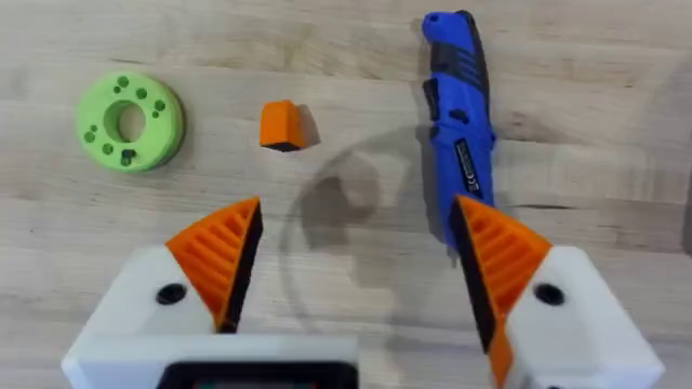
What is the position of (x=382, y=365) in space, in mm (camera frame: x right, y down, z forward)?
(30, 168, 374)

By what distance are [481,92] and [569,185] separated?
12.6 cm

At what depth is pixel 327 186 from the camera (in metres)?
0.367

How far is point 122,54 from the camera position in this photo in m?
0.366

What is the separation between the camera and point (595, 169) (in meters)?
0.363

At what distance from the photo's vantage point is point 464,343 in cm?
37.2

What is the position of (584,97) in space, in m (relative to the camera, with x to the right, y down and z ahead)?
(0.213, -0.083, 0.361)

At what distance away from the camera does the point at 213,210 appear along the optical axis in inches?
14.52

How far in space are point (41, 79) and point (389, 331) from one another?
40.2 centimetres

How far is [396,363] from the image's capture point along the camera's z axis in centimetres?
37.4

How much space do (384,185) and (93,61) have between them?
0.963 feet

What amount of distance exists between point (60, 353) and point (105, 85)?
0.259m

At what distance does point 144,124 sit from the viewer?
0.365m

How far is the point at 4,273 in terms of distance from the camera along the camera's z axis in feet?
1.235

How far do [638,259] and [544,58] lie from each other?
0.206 m

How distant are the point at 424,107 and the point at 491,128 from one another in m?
0.064

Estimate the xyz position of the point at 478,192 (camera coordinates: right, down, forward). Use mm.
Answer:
(104, 3, 321)

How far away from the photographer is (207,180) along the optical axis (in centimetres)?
36.9
